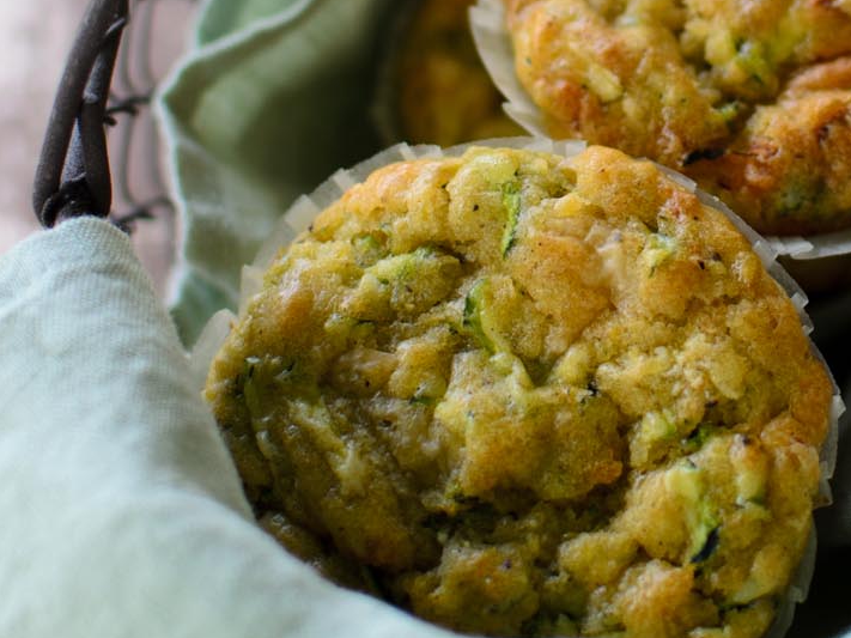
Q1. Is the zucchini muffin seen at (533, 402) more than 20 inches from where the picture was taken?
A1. no

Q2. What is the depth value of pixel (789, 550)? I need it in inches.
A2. 11.4 inches

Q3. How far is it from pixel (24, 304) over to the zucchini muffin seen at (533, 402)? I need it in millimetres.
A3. 58 millimetres

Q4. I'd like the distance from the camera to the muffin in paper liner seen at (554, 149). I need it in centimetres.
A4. 32.8 centimetres

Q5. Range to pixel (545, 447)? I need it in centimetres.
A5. 29.5 centimetres

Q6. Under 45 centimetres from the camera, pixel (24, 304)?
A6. yes

